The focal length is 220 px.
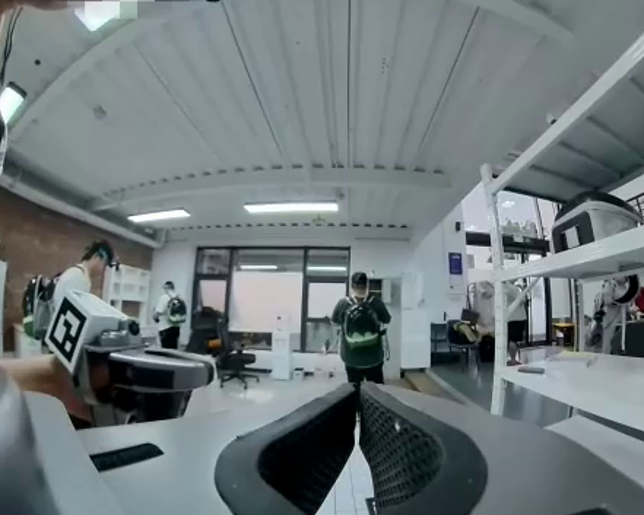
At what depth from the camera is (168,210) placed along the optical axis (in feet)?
10.130

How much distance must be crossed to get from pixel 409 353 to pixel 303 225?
3231mm

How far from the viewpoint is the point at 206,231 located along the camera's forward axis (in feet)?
16.323

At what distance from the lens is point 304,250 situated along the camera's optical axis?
15.736 ft

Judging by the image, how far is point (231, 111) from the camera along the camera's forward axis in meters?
1.830

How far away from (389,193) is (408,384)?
2.948m

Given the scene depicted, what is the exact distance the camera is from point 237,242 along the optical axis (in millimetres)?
4918

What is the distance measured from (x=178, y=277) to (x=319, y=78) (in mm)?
5027

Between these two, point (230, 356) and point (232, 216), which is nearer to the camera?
point (230, 356)

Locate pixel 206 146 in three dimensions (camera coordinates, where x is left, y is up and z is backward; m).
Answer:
(1.314, 1.249, -2.296)

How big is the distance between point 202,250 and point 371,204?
159.70 inches

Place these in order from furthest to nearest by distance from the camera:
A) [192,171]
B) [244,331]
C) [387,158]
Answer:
[244,331], [192,171], [387,158]

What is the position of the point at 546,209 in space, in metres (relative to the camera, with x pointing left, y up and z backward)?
(-6.286, 1.571, -4.351)

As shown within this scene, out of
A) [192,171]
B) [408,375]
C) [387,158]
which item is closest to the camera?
[387,158]

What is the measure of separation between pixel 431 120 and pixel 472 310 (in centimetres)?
370.6

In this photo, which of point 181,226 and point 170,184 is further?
point 181,226

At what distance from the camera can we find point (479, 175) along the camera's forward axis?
1.962 m

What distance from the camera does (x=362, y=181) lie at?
8.193 ft

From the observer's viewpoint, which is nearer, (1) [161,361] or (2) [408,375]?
(1) [161,361]

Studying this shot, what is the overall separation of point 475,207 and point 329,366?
489.4cm

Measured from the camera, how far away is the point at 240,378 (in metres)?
3.385

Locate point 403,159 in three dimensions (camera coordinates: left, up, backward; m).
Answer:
(-0.894, 1.128, -2.302)

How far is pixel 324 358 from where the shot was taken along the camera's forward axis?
3.880 meters
